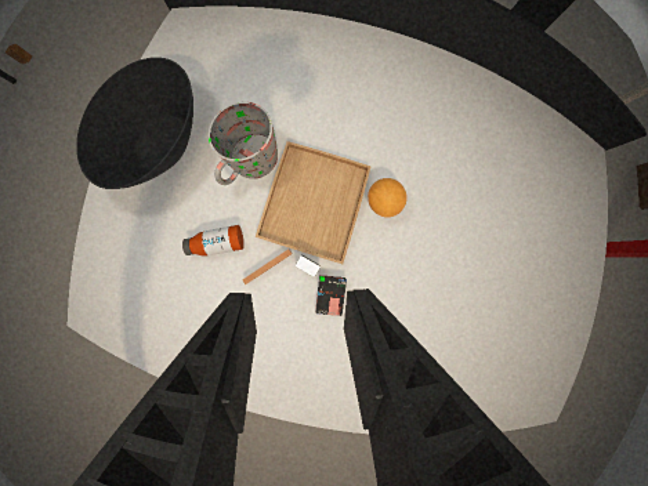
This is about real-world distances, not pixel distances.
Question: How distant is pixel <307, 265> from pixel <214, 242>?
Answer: 0.16 metres

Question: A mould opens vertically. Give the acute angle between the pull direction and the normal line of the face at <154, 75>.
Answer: 68 degrees

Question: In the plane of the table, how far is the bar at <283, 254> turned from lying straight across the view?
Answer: 34 degrees

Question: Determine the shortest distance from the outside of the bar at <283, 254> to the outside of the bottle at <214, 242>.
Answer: 0.04 metres

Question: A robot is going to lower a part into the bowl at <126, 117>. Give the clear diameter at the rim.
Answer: 0.24 metres

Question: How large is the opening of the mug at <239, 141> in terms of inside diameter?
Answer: 0.09 metres

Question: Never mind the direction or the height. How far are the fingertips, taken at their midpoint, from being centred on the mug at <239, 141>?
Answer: 0.21 metres

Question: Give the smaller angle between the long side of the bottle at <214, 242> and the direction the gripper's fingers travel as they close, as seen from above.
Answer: 9 degrees

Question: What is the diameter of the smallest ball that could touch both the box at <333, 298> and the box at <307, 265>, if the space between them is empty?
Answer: 0.01 metres

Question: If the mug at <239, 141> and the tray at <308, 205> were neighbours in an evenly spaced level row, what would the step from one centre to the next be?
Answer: 0.14 metres

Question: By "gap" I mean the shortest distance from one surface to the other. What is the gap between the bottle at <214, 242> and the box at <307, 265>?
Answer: 0.09 metres

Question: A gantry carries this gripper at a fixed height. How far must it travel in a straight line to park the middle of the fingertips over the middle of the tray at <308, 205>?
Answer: 0.10 metres

